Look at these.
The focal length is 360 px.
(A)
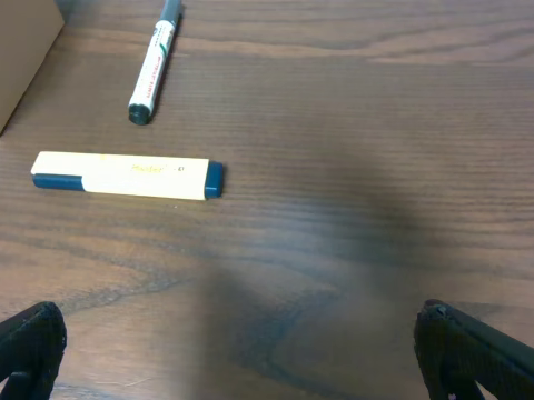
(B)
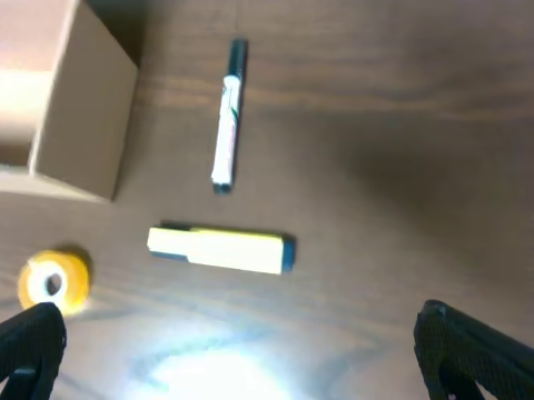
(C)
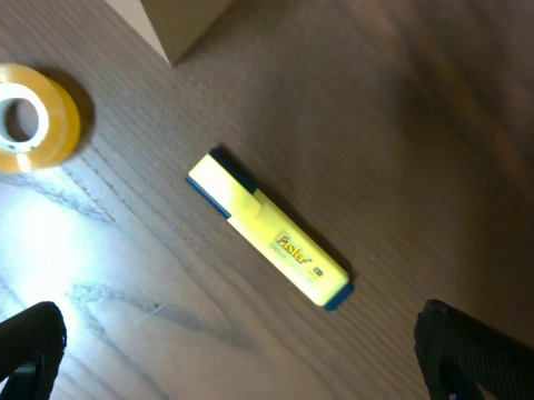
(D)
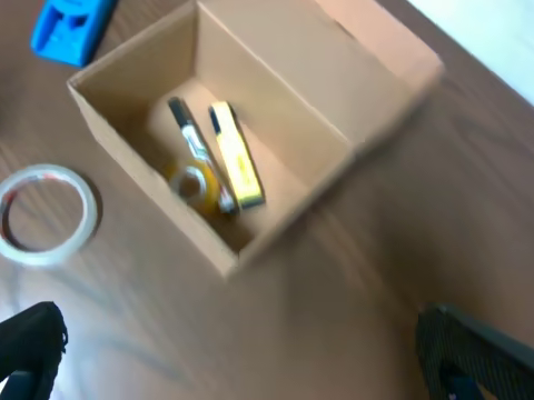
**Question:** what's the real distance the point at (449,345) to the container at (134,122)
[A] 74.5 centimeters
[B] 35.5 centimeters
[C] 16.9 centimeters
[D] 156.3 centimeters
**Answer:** [B] 35.5 centimeters

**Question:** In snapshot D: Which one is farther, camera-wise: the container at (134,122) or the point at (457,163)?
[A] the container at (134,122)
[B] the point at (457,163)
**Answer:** [B] the point at (457,163)

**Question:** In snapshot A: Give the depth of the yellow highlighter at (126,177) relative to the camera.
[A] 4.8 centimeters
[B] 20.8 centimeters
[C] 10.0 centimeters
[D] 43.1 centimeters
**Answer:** [B] 20.8 centimeters

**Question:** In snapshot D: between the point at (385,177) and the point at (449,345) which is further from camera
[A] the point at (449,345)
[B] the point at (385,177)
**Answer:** [B] the point at (385,177)

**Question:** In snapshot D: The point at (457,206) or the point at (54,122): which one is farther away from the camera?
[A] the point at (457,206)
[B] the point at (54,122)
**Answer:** [A] the point at (457,206)

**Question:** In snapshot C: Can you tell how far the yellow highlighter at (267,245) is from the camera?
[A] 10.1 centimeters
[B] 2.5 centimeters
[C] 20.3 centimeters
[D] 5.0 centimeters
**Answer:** [C] 20.3 centimeters

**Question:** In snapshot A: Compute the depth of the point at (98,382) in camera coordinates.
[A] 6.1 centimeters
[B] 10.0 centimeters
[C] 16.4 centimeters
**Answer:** [C] 16.4 centimeters

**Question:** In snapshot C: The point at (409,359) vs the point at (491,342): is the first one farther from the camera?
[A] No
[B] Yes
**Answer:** [B] Yes

